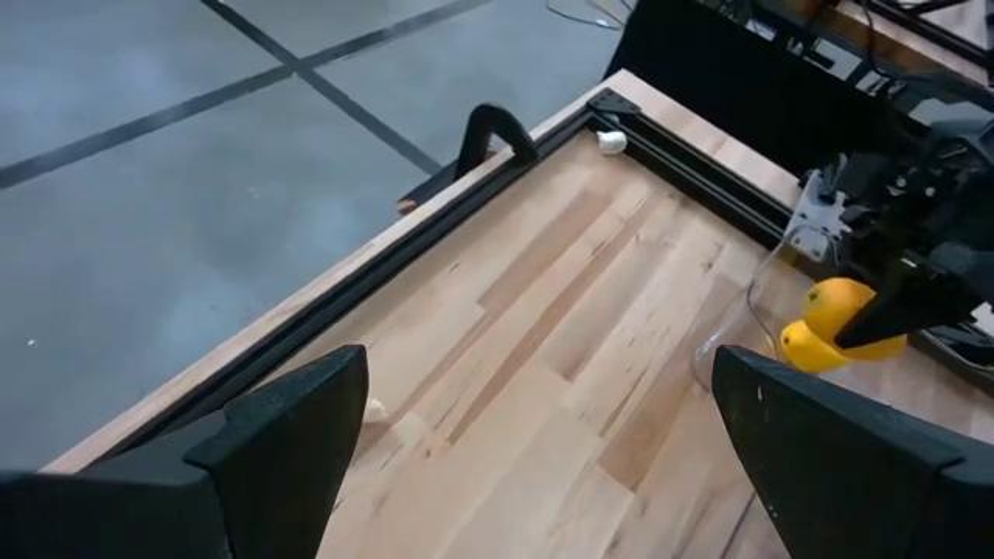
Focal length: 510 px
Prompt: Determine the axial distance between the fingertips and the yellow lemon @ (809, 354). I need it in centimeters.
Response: Approximately 28.4 cm.

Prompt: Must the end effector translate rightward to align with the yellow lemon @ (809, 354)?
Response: Yes.

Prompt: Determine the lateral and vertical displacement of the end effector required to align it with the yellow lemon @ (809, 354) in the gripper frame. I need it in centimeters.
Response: 25.3 cm right, then 14.7 cm down.

